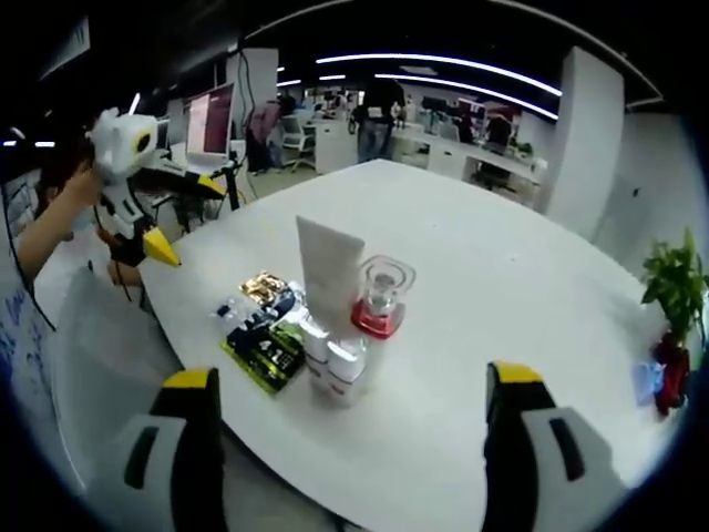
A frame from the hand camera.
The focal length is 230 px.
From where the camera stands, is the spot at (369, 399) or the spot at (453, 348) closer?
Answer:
the spot at (369, 399)
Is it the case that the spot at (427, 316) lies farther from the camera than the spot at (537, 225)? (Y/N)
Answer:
N
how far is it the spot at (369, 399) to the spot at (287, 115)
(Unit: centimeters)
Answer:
361.7 cm
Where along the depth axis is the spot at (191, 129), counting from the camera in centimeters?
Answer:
58.0 cm
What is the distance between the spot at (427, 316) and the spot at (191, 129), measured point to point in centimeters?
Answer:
93.0 cm
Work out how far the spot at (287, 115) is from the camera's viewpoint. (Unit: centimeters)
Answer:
281.2 cm
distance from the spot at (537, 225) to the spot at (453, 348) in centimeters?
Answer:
72.2 cm
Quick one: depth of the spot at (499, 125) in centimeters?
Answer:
270.1 cm
